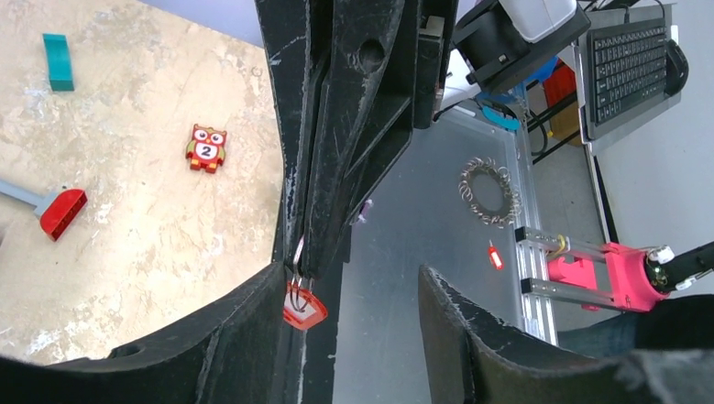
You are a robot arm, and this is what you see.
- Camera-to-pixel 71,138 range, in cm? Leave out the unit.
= 54.3
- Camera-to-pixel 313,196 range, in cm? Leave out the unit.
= 13.3
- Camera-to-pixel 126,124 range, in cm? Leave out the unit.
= 58.2
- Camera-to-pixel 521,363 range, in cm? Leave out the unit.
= 6.2
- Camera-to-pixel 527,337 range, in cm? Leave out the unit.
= 8.0
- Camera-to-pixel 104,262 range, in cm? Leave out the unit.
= 50.5
